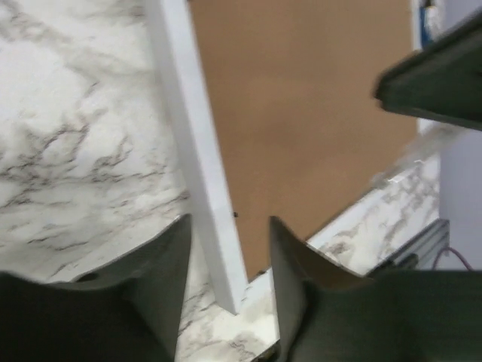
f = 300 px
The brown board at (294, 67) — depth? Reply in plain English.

The distance between the camera and the brown board at (294, 67) comes out to 0.265m.

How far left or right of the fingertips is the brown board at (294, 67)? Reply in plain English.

To be in line with the brown board at (294, 67), the fingertips should slide 0.053m to the right.

